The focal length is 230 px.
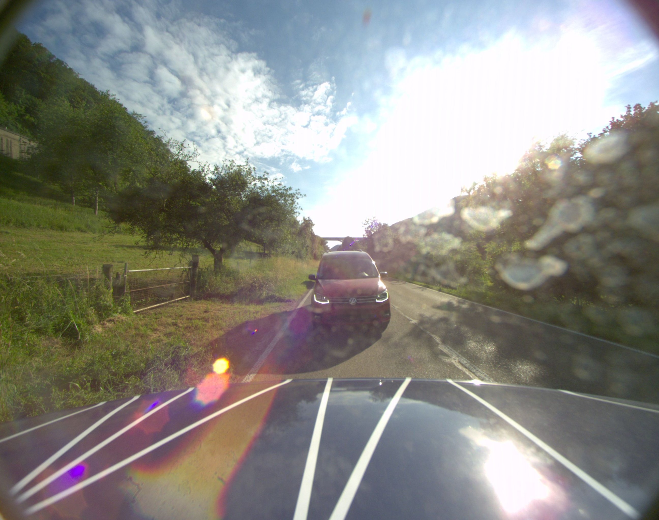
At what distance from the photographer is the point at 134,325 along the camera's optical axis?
5449 millimetres

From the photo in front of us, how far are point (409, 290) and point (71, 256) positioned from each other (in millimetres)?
20086

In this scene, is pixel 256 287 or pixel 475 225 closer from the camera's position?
pixel 256 287

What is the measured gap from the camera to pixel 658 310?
22.6ft

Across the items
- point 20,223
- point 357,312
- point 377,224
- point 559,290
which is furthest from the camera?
point 377,224

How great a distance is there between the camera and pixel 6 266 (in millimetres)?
10003

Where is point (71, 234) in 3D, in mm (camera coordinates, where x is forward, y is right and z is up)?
(21183, -23744, 2559)

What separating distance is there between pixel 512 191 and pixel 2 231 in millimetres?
33909

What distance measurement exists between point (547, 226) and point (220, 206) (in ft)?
45.7

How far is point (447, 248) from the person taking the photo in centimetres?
1797

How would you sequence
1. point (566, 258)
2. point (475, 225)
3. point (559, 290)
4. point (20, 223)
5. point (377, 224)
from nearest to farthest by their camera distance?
point (566, 258) → point (559, 290) → point (475, 225) → point (20, 223) → point (377, 224)

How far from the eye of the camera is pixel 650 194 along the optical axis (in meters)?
6.43

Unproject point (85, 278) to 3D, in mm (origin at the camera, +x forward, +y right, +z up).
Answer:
(10500, -11124, -738)

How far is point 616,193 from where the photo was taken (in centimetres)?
664

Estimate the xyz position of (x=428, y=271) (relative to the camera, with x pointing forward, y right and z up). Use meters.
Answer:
(21.11, 8.92, -0.81)

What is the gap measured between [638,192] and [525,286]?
16.7ft

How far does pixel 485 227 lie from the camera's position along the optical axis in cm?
1726

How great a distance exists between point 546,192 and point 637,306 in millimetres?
4491

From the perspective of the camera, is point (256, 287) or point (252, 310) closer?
point (252, 310)

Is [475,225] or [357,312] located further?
[475,225]

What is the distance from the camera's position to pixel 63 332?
12.6 feet

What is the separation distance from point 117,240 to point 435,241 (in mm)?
31693

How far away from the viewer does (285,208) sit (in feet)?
43.3
